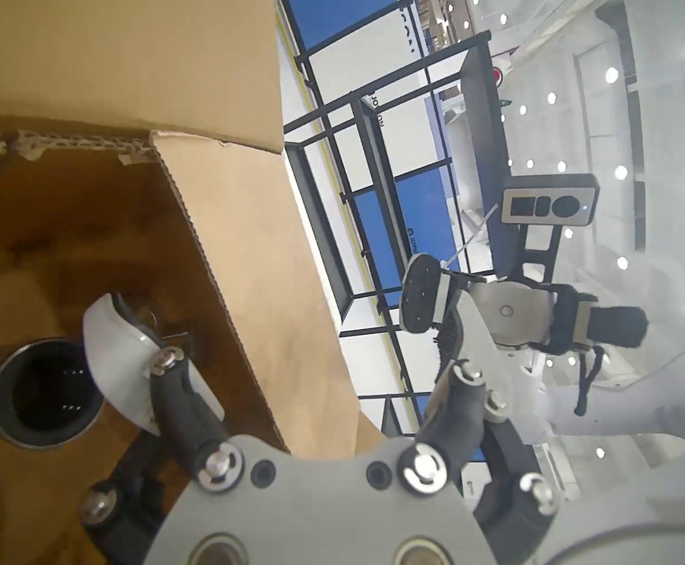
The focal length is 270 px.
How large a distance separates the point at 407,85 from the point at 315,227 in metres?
1.950

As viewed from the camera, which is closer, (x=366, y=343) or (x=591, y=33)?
(x=366, y=343)

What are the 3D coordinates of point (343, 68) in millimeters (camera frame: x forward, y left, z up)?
(2404, -15, 1955)

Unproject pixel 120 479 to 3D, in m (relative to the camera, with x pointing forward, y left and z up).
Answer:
(0.068, 0.063, -0.056)

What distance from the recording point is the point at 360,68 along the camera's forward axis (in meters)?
2.377

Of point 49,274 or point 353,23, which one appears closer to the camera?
point 49,274

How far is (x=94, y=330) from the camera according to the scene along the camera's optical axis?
73 millimetres

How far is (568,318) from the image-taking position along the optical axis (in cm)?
18.2

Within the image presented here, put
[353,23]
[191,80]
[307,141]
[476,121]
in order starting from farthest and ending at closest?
[353,23]
[307,141]
[476,121]
[191,80]

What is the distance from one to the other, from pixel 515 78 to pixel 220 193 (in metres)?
6.288

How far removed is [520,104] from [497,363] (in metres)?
6.273

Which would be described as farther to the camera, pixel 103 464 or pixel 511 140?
pixel 511 140

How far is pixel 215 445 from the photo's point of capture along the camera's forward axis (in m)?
0.060

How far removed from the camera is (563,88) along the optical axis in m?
4.199

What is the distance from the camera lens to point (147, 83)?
8.1 centimetres

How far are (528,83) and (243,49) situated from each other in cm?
623.6

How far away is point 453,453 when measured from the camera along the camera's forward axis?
63mm

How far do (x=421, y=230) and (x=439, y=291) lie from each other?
2846 millimetres

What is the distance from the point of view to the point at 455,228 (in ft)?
9.501

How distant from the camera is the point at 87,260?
177 mm

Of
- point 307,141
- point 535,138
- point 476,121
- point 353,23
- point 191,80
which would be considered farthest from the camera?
point 535,138

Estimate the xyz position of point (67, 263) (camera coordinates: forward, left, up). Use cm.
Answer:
(16.8, 19.3, 1.4)

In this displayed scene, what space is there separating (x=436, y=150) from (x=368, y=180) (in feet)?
2.293
